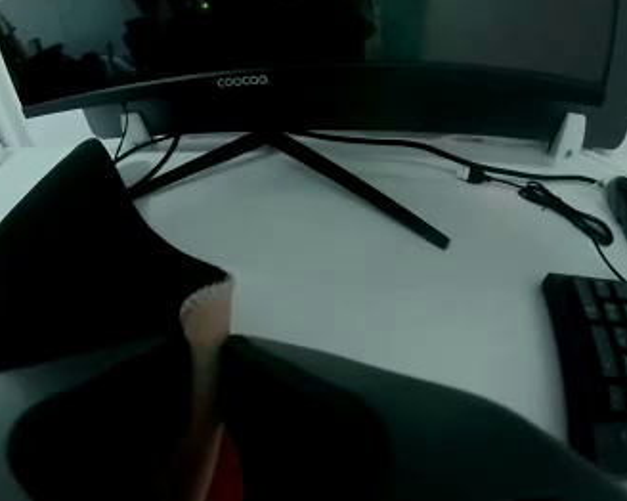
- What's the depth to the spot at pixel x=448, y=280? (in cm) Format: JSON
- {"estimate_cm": 21.8}
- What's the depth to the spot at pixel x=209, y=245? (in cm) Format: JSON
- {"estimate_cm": 23.1}
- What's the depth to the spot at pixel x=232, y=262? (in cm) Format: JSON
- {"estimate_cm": 22.0}
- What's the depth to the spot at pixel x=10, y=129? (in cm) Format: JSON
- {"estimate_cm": 41.1}
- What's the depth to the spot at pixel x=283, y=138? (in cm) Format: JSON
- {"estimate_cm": 30.4}
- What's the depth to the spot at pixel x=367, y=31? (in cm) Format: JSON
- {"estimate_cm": 18.3}
